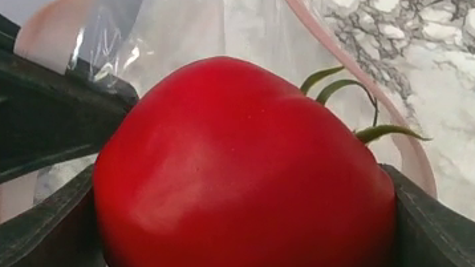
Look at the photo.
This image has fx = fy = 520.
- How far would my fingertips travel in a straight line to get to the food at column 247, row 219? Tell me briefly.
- Close to 4.8cm.
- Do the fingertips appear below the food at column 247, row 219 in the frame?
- No.
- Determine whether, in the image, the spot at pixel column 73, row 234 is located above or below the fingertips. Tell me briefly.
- The spot at pixel column 73, row 234 appears below the fingertips in the image.
